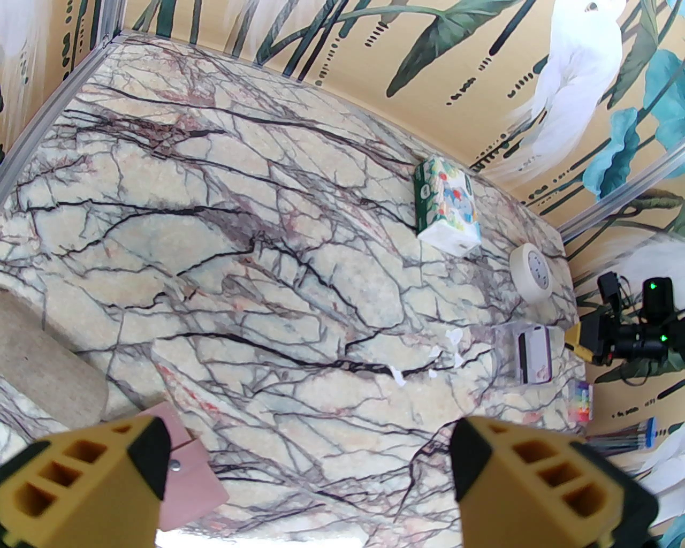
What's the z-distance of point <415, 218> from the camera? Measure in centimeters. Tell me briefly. 52.0cm or so.
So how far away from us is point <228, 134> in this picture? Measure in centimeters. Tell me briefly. Looks like 43.1cm.
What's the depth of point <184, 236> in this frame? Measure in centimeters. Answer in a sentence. It's 35.2cm away.
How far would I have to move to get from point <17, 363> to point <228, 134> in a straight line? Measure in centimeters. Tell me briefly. Estimated: 36.1cm.
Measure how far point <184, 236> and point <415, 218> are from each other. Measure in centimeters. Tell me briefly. Around 33.6cm, point to point.
